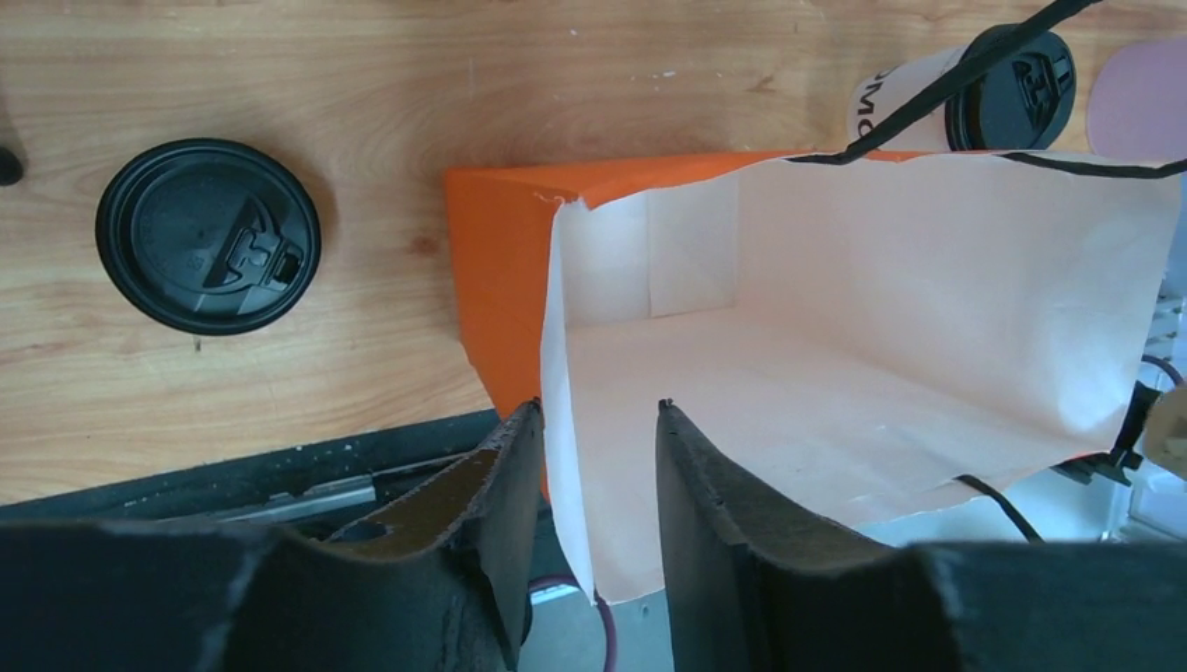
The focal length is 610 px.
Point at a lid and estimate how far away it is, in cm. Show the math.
Position in the image: (207, 234)
Opposite edges: (208, 139), (208, 333)
Apparent size = 333 - 139 = 194 px
Physical size ≈ 9.5 cm
Distance from the camera = focal length · physical size / apparent size = 610 · 9.5 / 194 = 29.9 cm
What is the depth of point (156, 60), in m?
0.305
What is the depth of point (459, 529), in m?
0.073
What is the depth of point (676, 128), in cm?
41.6
